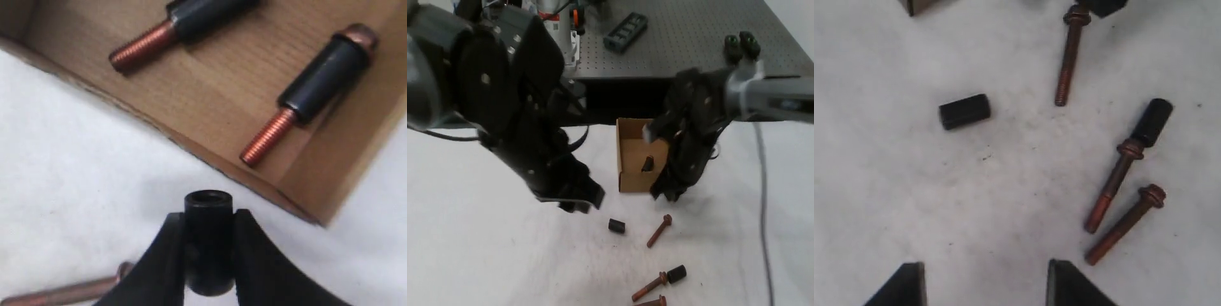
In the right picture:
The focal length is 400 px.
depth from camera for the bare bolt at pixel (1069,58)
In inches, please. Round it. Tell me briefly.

Measured from the camera, the bare bolt at pixel (1069,58) is 12 inches away.

